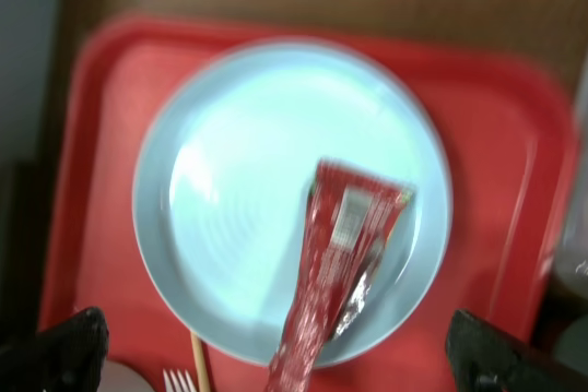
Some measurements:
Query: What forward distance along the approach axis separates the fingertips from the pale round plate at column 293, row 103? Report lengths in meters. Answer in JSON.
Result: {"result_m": 0.151}
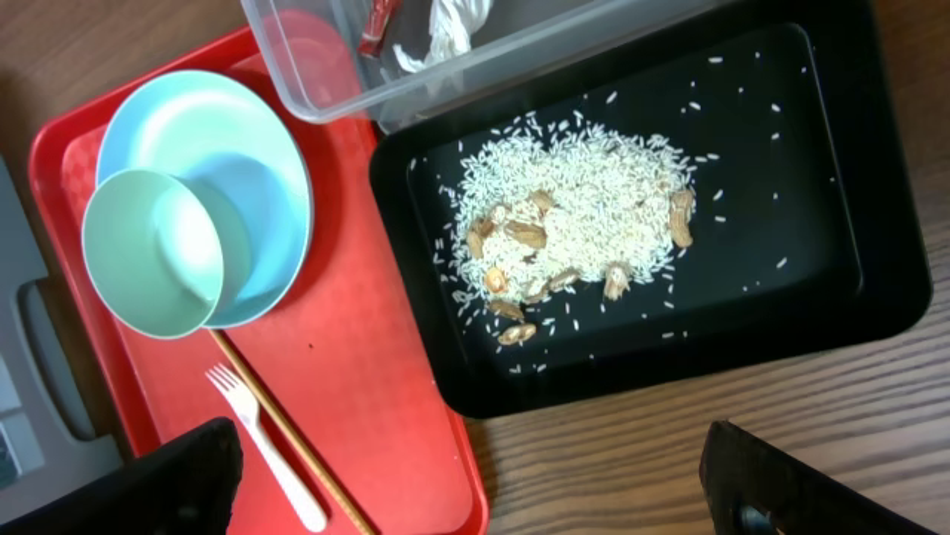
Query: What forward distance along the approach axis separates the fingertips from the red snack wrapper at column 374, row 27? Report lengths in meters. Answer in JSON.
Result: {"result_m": 0.263}
